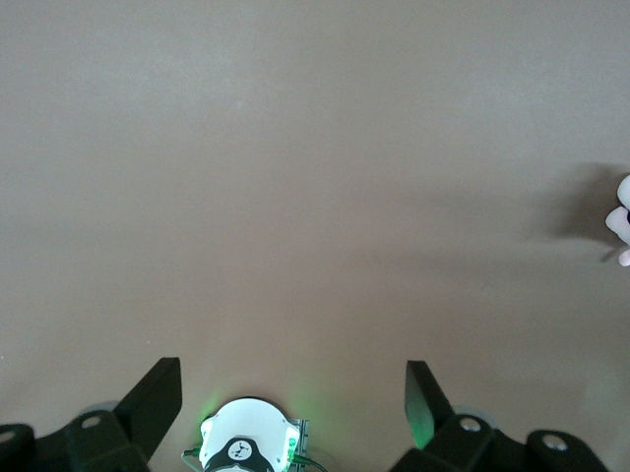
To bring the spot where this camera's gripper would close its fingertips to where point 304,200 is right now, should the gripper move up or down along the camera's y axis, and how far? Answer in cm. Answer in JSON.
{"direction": "up", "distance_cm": 12.4}

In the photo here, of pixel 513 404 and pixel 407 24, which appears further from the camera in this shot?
pixel 513 404

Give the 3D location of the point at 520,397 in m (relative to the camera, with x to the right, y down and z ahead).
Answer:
(0.363, 0.283, 0.678)

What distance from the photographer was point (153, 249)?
61.6 centimetres

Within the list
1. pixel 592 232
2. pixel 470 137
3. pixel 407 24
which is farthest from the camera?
pixel 592 232

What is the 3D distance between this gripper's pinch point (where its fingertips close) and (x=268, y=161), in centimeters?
44.9

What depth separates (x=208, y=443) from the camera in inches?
25.88

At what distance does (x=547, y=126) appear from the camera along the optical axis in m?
0.547

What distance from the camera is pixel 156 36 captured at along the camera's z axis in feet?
1.723

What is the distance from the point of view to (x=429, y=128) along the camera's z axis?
0.552 meters

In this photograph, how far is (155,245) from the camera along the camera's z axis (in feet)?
2.016

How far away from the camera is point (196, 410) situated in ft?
2.316

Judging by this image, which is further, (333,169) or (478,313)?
(478,313)

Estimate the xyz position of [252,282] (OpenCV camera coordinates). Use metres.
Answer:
(-0.108, 0.070, 0.629)

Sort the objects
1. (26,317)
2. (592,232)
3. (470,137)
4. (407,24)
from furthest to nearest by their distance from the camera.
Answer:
1. (26,317)
2. (592,232)
3. (470,137)
4. (407,24)

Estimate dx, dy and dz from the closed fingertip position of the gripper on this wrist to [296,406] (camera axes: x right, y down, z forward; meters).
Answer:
(-0.029, 0.243, 0.533)

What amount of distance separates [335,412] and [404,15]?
0.654 m

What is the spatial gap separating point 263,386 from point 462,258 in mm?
413

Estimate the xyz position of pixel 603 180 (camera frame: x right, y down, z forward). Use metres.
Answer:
(0.428, -0.090, 0.566)

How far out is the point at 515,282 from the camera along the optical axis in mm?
617

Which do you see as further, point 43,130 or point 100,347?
point 100,347

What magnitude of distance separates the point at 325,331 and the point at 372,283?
118mm

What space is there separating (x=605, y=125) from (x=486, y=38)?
0.708 feet

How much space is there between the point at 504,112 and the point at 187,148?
465 mm

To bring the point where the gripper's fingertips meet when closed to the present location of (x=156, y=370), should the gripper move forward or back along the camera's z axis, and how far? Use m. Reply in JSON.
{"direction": "back", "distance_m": 0.027}

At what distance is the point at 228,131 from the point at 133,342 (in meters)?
0.408

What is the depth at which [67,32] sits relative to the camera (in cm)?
52.7
